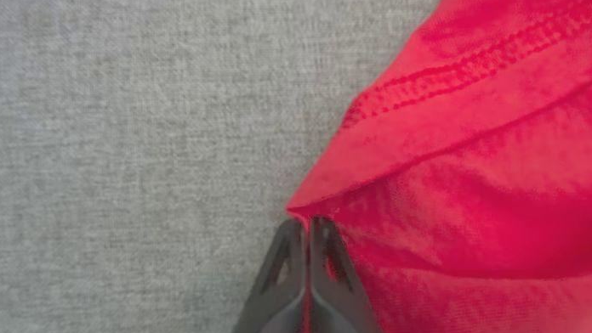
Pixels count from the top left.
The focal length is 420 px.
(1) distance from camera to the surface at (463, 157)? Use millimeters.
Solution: 97 millimeters
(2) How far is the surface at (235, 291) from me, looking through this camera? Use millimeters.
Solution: 98 millimeters
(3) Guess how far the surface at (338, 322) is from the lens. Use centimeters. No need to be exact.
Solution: 7 centimeters
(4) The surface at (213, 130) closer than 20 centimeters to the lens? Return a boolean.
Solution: true
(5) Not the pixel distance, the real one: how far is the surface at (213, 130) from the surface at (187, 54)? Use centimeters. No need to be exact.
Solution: 2 centimeters
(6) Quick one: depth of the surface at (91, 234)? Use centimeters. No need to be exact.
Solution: 10 centimeters
